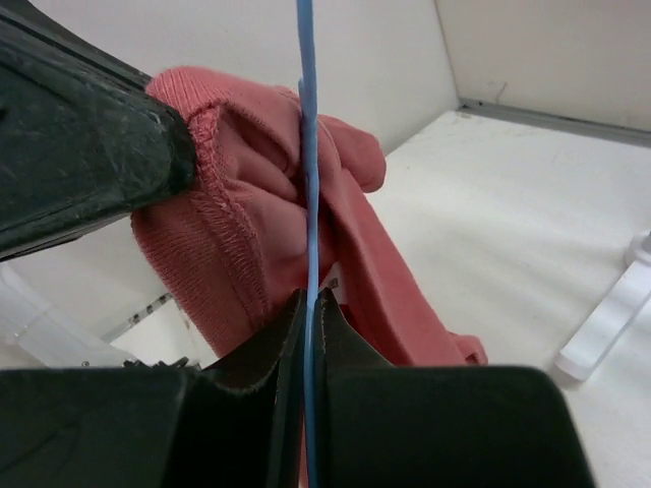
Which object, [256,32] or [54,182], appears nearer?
[54,182]

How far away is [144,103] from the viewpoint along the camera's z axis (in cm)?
6.7

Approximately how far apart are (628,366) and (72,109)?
0.480 meters

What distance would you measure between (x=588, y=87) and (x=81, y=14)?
0.758 meters

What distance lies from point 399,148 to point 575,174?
343mm

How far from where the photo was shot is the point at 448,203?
655 mm

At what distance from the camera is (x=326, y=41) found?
70.5cm

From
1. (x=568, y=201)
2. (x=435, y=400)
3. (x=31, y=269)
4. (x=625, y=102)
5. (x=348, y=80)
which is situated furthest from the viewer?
(x=348, y=80)

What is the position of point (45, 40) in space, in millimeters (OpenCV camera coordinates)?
(-50, -36, 70)

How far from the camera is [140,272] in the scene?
2.462 feet

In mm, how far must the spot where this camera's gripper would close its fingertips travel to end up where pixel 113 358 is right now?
375

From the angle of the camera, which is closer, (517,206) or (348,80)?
(517,206)

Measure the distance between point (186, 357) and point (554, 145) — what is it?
2.263 ft

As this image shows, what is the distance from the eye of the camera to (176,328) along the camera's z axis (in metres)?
0.698

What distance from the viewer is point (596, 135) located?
638mm

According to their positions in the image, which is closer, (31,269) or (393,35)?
(31,269)

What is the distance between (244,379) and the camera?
72 mm

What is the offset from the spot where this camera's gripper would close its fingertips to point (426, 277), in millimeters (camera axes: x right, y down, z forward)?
(144, 23, 413)

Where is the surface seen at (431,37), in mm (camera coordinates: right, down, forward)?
(209, -420, 799)

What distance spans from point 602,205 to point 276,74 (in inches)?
21.30

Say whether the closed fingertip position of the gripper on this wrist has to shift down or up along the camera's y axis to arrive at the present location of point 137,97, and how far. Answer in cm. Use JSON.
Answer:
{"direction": "up", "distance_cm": 4.4}

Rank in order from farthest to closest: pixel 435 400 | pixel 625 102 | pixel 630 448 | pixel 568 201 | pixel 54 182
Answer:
pixel 625 102 > pixel 568 201 > pixel 630 448 > pixel 54 182 > pixel 435 400

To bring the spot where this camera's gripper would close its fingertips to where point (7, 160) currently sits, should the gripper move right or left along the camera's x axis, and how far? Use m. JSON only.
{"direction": "left", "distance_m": 0.054}

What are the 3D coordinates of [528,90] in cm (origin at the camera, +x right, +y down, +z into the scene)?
(37.1, -28.8, 73.5)

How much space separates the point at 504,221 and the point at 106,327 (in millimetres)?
730

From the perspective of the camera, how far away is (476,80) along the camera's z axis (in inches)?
32.27

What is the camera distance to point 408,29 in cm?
76.9
